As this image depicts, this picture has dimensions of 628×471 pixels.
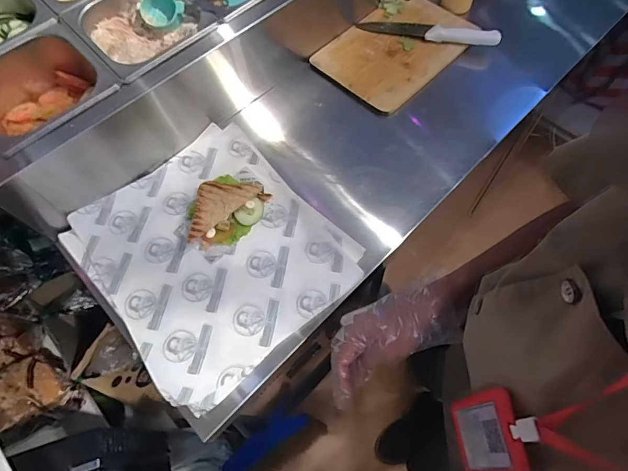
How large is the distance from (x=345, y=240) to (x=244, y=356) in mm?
212

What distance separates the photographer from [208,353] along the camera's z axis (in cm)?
54.7

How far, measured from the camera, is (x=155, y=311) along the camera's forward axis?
1.888ft

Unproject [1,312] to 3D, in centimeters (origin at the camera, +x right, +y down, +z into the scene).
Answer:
(-66.1, 16.0, 89.7)

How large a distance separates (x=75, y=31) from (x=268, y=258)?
434mm

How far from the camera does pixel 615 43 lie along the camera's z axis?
4.278 feet

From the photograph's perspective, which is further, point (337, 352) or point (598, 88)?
point (598, 88)

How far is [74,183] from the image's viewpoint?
67.8cm

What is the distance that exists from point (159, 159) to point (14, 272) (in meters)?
0.513

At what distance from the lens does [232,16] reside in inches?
24.31

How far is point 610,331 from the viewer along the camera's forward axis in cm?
25.2

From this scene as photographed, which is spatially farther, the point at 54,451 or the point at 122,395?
the point at 122,395

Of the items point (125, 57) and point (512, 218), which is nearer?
point (125, 57)

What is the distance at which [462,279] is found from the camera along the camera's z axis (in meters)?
0.463

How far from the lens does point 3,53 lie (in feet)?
1.910

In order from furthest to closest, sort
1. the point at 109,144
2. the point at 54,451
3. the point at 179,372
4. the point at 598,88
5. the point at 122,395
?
the point at 598,88 → the point at 122,395 → the point at 109,144 → the point at 54,451 → the point at 179,372

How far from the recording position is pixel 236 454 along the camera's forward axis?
1144 mm

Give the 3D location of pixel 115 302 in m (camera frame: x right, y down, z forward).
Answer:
(-0.275, 0.092, 0.583)

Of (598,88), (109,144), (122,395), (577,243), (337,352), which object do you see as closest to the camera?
(577,243)

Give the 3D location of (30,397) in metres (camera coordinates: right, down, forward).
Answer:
(-0.527, 0.299, 0.794)

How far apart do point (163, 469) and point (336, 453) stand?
0.584 meters

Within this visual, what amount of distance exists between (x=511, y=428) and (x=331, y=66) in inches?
25.44

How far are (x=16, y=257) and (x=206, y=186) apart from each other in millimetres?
711
